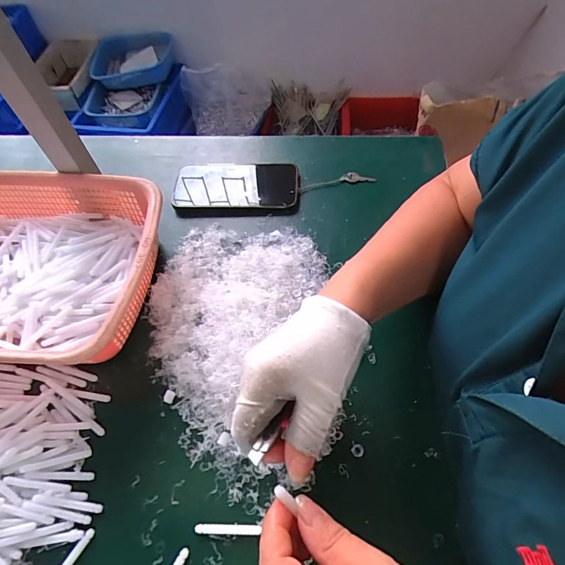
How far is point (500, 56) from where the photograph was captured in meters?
1.281

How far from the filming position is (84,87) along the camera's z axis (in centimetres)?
124.3

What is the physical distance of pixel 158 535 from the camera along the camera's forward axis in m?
0.317

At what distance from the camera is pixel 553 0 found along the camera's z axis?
3.849 feet

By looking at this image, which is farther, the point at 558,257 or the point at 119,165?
the point at 119,165

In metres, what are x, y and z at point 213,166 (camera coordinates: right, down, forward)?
(-0.091, -0.154, 0.507)

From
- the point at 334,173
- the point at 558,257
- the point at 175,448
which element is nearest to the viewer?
the point at 558,257

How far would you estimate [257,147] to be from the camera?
538 millimetres

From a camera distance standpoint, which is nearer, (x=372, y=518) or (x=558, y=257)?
(x=558, y=257)

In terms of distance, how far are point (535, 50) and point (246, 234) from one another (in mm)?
1368

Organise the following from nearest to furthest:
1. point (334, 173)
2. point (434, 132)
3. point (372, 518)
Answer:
1. point (372, 518)
2. point (334, 173)
3. point (434, 132)

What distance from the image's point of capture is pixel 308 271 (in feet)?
1.376

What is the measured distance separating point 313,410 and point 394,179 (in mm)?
351

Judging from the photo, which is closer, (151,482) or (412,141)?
(151,482)

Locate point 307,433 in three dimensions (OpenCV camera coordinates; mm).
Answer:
(16, 96, 242)

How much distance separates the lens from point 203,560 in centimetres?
30.5

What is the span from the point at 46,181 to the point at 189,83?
94.3cm

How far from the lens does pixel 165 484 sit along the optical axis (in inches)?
13.19

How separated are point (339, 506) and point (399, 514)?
48 mm

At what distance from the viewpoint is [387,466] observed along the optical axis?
1.084ft

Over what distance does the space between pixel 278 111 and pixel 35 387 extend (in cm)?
135.5

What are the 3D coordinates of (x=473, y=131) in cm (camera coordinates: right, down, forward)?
(41.5, -32.9, 83.1)

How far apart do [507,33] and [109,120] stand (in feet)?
4.320
